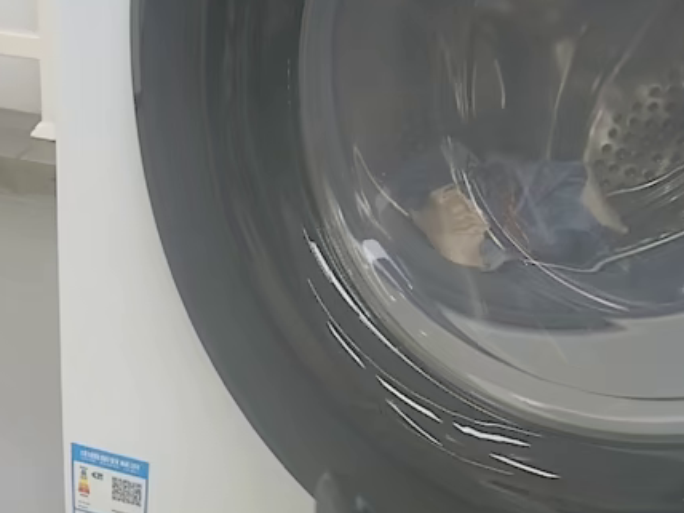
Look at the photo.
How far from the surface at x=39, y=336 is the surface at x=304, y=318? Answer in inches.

24.4 in

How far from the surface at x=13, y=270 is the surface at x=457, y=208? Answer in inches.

33.6 in

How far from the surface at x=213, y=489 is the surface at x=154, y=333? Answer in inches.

5.6 in

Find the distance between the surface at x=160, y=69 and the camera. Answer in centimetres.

45.0 cm

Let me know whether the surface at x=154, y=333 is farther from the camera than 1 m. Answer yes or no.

No

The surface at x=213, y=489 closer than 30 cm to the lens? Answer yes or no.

No

